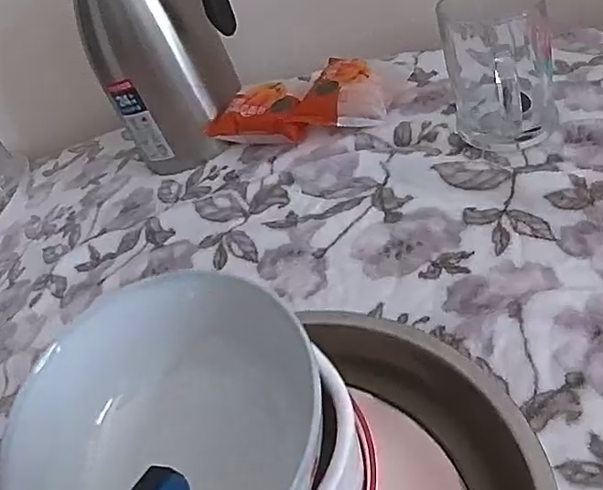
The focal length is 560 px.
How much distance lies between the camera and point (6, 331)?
0.500 m

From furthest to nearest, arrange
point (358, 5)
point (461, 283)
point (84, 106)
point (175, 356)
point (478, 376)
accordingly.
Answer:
point (84, 106)
point (358, 5)
point (461, 283)
point (478, 376)
point (175, 356)

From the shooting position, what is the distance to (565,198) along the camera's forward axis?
0.347 metres

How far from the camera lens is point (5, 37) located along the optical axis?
0.666 metres

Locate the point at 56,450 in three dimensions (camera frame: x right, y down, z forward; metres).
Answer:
(-0.090, 0.068, 0.177)

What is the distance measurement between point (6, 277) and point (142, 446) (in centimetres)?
48.5

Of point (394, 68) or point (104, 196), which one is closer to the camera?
point (394, 68)

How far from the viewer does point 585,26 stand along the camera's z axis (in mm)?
532

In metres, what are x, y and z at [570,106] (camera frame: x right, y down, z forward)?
(0.219, -0.121, 0.423)

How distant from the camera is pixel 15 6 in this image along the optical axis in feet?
2.078

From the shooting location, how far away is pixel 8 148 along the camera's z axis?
795mm

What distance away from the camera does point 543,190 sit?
0.359 m

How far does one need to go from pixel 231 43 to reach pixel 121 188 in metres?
0.207

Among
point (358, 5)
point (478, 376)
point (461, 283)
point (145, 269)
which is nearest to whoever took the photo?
point (478, 376)

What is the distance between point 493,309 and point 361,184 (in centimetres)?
16.5

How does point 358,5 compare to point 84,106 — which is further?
point 84,106

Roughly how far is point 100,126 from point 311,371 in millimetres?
690

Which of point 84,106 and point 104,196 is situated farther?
point 84,106

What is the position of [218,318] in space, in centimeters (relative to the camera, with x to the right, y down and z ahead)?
(-2.9, 2.5, 19.3)

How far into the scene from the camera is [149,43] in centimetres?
48.8

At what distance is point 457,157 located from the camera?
0.421m

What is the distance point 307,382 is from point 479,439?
4.11 inches

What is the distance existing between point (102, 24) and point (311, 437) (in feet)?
1.539
